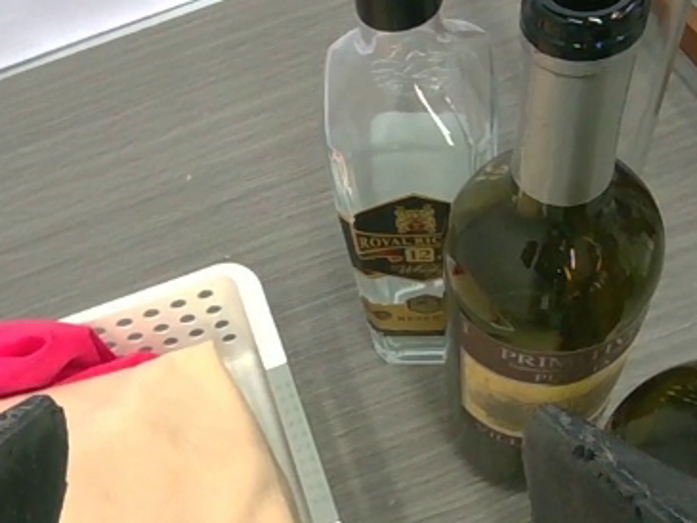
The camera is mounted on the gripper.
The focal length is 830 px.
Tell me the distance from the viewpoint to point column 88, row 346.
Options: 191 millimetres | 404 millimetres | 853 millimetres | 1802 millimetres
404 millimetres
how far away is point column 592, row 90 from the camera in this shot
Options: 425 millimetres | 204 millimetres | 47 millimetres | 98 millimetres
204 millimetres
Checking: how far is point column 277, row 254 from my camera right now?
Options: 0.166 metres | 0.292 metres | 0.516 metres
0.516 metres
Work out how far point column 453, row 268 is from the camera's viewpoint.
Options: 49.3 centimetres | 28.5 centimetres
28.5 centimetres
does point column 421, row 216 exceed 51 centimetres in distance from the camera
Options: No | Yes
No
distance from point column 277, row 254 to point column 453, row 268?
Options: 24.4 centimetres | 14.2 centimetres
24.4 centimetres
